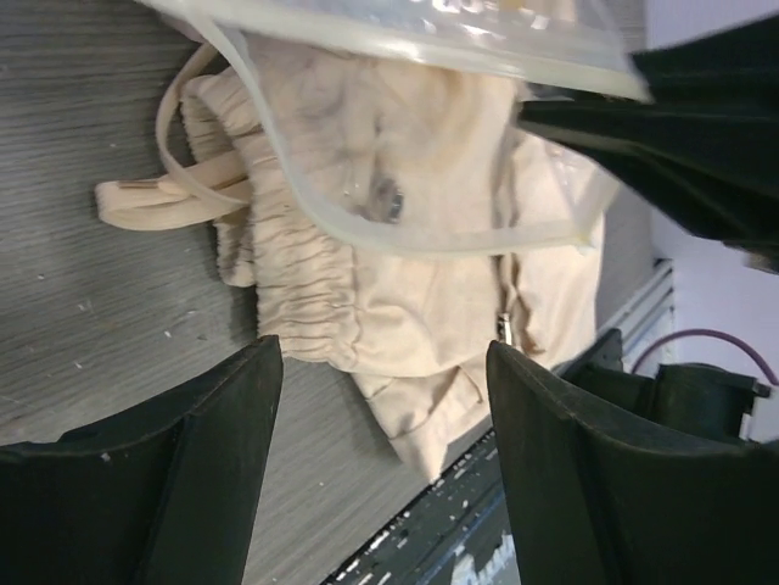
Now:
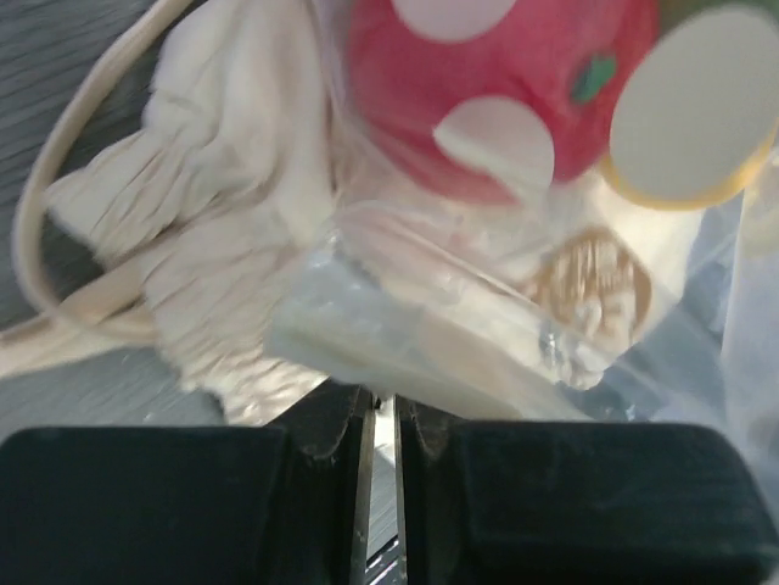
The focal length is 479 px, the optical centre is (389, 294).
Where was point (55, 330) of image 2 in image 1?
[159, 192]
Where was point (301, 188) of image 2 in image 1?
[356, 116]
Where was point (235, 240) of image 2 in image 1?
[311, 139]
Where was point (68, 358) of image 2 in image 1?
[158, 223]
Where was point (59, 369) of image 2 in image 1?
[139, 240]
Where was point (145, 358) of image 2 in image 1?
[202, 255]
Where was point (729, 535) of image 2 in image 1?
on the gripper
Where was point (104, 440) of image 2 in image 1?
on the gripper
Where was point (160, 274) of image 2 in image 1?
[257, 150]
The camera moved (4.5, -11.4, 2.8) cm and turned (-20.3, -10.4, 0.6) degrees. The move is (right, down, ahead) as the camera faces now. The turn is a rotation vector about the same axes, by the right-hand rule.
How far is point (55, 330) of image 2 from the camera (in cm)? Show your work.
In image 1: (159, 192)
Lens distortion: small
Corrected for the turn = (159, 192) rotated by (20.3, 10.4, -0.6) degrees = (232, 9)
Parallax in y = 9 − 330 = -321 px
Pixels from centre = 9 − 294 = -285 px
Depth = (focal length × move down − pixels from centre × move ahead) ÷ parallax = (479 × (-11.4) − (-285) × 2.8) ÷ (-321) = (-5460.6 − (-798)) ÷ (-321) = -4662.6 ÷ (-321) = 14.5 cm
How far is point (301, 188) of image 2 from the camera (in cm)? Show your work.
In image 1: (356, 116)
Lens distortion: small
Corrected for the turn = (356, 116) rotated by (20.3, 10.4, -0.6) degrees = (443, -120)
Parallax in y = -120 − 188 = -308 px
Pixels from centre = -120 − 294 = -414 px
Depth = (focal length × move down − pixels from centre × move ahead) ÷ parallax = (479 × (-11.4) − (-414) × 2.8) ÷ (-308) = (-5460.6 − (-1159.2)) ÷ (-308) = -4301.4 ÷ (-308) = 14.0 cm
